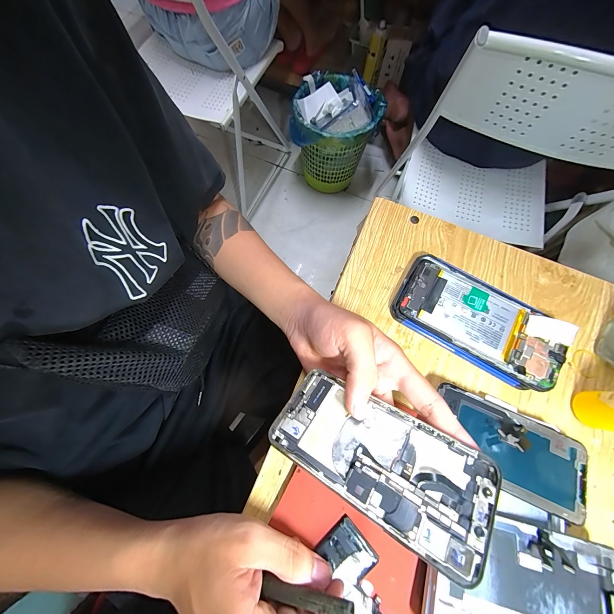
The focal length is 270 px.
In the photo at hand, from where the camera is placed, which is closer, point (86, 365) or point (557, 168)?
point (86, 365)

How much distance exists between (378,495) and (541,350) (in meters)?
0.22

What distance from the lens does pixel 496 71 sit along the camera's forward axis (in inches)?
13.93

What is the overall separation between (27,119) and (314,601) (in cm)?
35.2

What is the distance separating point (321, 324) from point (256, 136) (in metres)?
1.42

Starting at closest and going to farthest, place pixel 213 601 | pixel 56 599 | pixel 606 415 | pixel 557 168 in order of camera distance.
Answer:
pixel 213 601 → pixel 606 415 → pixel 56 599 → pixel 557 168

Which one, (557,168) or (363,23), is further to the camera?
(363,23)

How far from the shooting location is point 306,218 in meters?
1.21

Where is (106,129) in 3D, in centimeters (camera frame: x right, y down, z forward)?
(-14.3, -12.7, 19.4)

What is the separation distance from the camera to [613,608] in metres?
0.20

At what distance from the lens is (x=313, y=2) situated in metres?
1.32

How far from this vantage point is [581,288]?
0.31 metres

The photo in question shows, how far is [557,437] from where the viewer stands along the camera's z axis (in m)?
0.25

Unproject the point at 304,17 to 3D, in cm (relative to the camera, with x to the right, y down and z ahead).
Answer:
(-0.9, -125.7, 117.9)

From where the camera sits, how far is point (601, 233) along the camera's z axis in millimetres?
492

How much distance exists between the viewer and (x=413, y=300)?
28.9 centimetres

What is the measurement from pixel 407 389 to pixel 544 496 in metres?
0.16

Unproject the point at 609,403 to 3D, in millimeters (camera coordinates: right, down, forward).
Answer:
(271, 86, 243)

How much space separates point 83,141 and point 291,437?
0.25 metres

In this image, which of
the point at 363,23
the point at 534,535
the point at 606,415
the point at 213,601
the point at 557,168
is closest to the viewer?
the point at 213,601

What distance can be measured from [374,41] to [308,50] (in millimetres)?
353

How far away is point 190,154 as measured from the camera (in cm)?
28.3

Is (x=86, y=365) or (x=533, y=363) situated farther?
(x=533, y=363)
